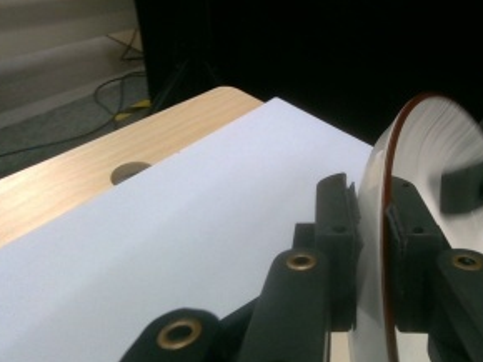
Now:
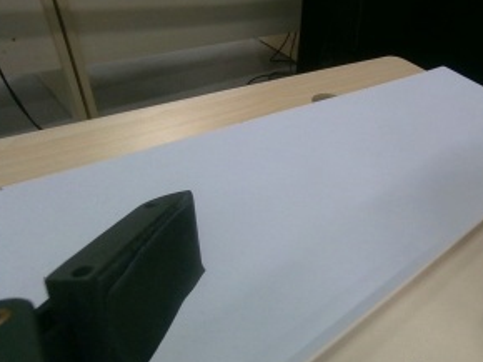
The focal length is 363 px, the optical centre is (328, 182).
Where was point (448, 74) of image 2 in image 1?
[282, 107]
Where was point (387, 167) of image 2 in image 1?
[196, 271]
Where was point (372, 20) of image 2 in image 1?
[222, 15]
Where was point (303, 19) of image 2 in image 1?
[141, 19]
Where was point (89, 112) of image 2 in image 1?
out of view
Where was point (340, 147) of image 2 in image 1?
[139, 256]
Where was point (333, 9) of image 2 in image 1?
[175, 5]
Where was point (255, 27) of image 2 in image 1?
[88, 26]
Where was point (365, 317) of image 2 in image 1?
out of view
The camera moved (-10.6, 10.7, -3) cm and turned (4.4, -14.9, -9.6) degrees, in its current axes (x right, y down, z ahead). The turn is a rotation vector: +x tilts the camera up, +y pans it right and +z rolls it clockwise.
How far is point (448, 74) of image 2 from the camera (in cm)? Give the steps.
In image 1: (282, 107)
Lens distortion: small
With the camera's turn undone = (282, 107) rotated by (-4.4, 14.9, 9.6) degrees = (387, 137)
Disparity in y = 137 − 74 = 63 px
Pixels from centre = 137 − 182 = -45 px
Depth = (focal length × move down − pixels from centre × move ahead) / disparity = (363 × 10.7 − (-45) × (-3)) / 63 = (3884.1 − 135) / 63 = 3749.1 / 63 = 59.5 cm
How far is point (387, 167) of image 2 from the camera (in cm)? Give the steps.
In image 1: (196, 271)
Lens distortion: small
With the camera's turn undone = (196, 271) rotated by (-4.4, 14.9, 9.6) degrees = (279, 280)
Disparity in y = 280 − 167 = 113 px
Pixels from centre = 280 − 182 = 98 px
Depth = (focal length × move down − pixels from centre × move ahead) / disparity = (363 × 10.7 − 98 × (-3)) / 113 = (3884.1 − (-294)) / 113 = 4178.1 / 113 = 37.0 cm
